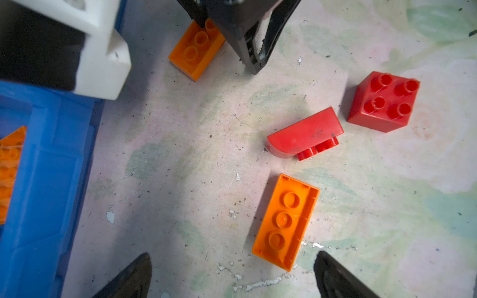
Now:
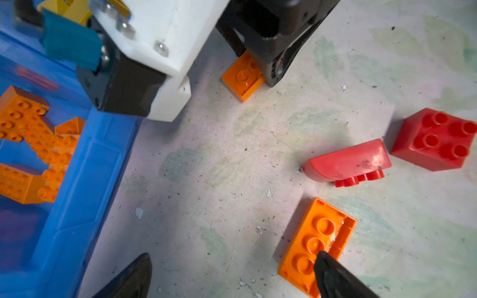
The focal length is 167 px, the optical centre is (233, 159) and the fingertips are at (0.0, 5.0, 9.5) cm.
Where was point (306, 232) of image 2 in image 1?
[276, 208]
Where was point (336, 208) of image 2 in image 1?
[300, 181]
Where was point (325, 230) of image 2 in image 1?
[292, 204]
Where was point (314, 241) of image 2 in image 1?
[283, 215]
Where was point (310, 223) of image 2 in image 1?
[278, 199]
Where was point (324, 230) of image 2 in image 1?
[291, 203]
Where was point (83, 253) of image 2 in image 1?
[53, 268]
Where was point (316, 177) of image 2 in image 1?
[278, 154]
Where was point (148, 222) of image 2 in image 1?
[121, 225]
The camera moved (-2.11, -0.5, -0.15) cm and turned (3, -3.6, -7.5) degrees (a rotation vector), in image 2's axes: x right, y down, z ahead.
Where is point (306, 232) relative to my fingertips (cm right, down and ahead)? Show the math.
Same point in image 1: (276, 208)
Lens distortion: small
Without the rotation = (276, 208) rotated by (-3, 3.6, 7.5) degrees = (281, 225)
Shift in x = 281 - 306 = -25 px
Pixels from centre = 281 - 233 = 48 px
Depth = (focal length × move right - pixels from centre × move ahead) / shift = (167 × (-2.11) - 48 × (-0.15)) / (-25) = (-352.37 - (-7.2)) / (-25) = -345.17 / (-25) = 13.8 cm
Right of the camera ≈ 6.1 cm
Down from the camera ≈ 5.6 cm
Offset = (right, down, depth) - fingertips = (6.1, 5.6, 13.8) - (0.0, 5.0, 9.5) = (6.1, 0.6, 4.3) cm
Between the fingers? no
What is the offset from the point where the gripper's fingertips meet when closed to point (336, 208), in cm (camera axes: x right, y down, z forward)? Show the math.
Same point in image 1: (300, 181)
Lens distortion: small
Without the rotation = (300, 181) rotated by (-3, 3.6, 7.5) degrees = (309, 200)
Shift in x = 309 - 336 = -27 px
Pixels from centre = 309 - 233 = 76 px
Depth = (focal length × move right - pixels from centre × move ahead) / shift = (167 × (-2.11) - 76 × (-0.15)) / (-27) = (-352.37 - (-11.4)) / (-27) = -340.97 / (-27) = 12.6 cm
Right of the camera ≈ 7.8 cm
Down from the camera ≈ 3.5 cm
Offset = (right, down, depth) - fingertips = (7.8, 3.5, 12.6) - (0.0, 5.0, 9.5) = (7.8, -1.5, 3.1) cm
Between the fingers? no
